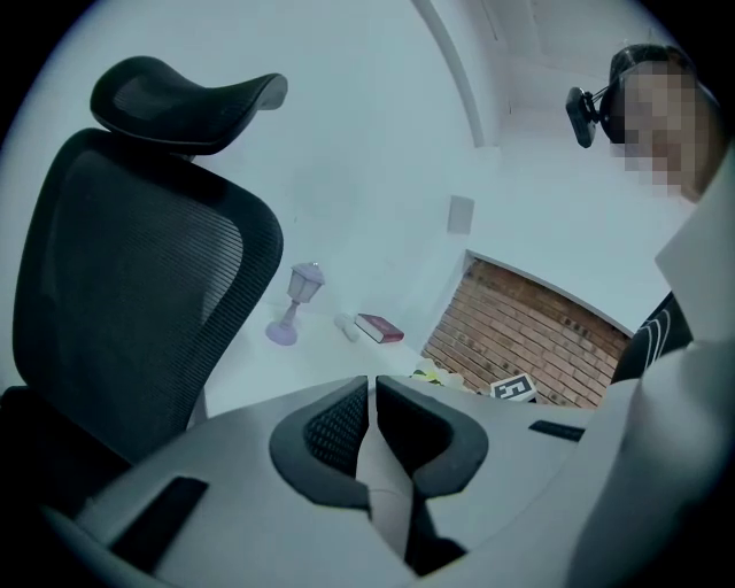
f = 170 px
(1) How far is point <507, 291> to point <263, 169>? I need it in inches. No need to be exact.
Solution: Approx. 51 inches
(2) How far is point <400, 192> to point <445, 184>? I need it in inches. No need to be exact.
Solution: Approx. 15 inches
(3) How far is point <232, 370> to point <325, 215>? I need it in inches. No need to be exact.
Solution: Approx. 17 inches
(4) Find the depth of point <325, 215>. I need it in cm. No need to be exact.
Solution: Approx. 48 centimetres
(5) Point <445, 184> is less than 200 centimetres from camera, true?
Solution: Yes
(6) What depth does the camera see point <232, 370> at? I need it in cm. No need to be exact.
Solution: Approx. 22 centimetres
